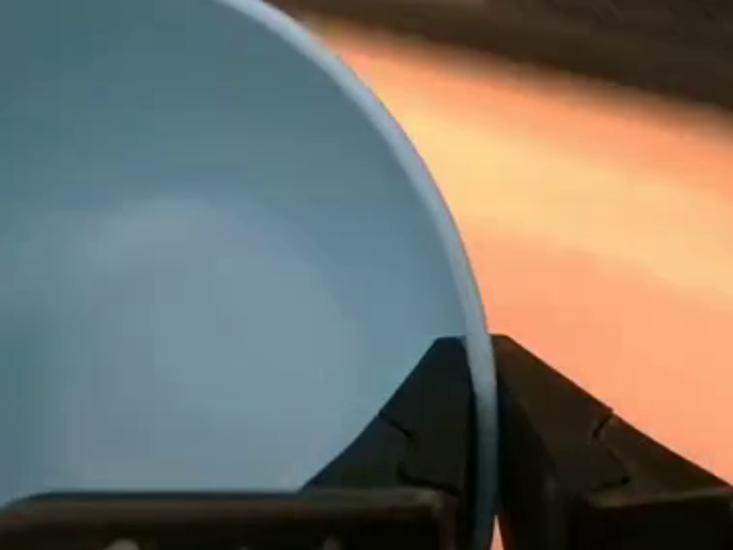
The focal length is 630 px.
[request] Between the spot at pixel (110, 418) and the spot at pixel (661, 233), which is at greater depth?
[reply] the spot at pixel (661, 233)
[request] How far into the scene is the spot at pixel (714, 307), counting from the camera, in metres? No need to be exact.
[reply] about 0.19 meters
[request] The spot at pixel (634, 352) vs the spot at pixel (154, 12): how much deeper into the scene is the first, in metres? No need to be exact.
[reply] about 0.09 meters
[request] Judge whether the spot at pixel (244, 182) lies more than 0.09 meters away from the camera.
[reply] yes
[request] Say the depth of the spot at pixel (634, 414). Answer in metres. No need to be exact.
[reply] about 0.19 meters
